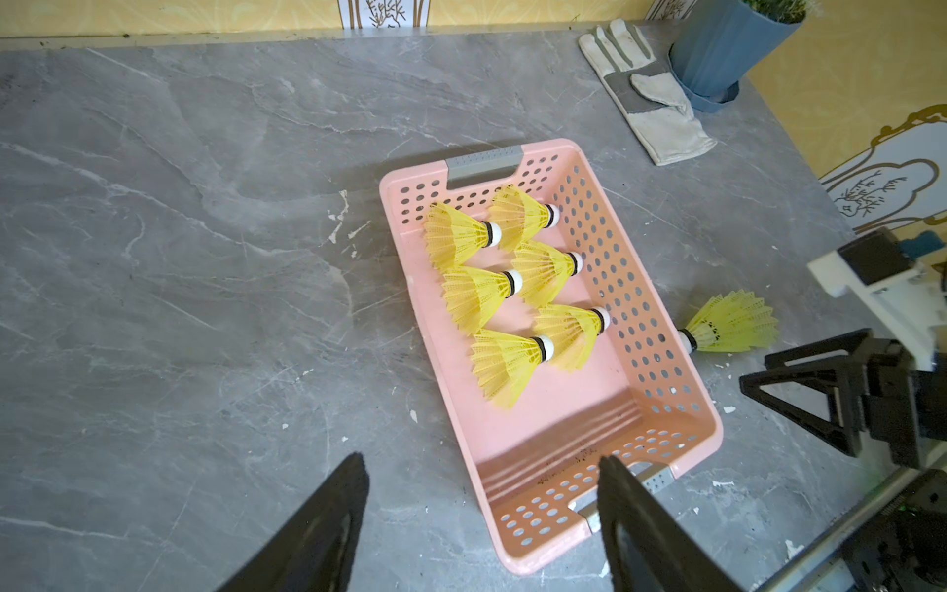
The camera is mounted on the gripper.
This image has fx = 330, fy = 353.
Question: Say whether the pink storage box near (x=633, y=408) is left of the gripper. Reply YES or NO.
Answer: NO.

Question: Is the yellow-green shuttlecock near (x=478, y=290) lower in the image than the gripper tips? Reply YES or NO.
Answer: NO.

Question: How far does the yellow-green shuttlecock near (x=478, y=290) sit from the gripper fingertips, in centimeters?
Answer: Around 20.5 cm, I'd say.

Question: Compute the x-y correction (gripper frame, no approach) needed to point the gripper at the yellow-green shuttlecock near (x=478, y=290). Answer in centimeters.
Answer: Go 0.3 cm to the right and 4.8 cm down.

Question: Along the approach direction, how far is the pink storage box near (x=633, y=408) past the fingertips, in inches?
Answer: Close to 7.7 in.

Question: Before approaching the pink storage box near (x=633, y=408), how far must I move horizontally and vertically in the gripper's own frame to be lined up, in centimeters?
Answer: The in-plane displacement from the gripper axis to the pink storage box near (x=633, y=408) amounts to 16.6 cm to the right and 17.7 cm down.

